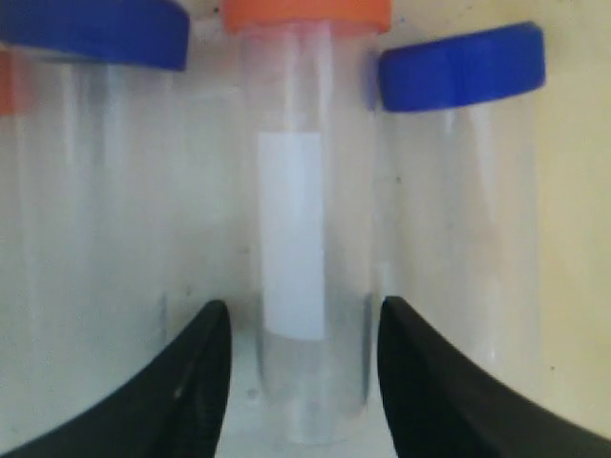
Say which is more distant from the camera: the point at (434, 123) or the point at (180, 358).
The point at (434, 123)
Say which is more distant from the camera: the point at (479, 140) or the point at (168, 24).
The point at (479, 140)
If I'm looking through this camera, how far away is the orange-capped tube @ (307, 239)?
10.8 centimeters
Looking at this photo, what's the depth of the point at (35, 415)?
12.2 centimeters
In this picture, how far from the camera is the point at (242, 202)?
11.5 centimeters
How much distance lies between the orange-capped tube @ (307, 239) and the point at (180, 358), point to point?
3.7 centimeters
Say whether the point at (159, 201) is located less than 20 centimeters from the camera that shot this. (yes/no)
Yes
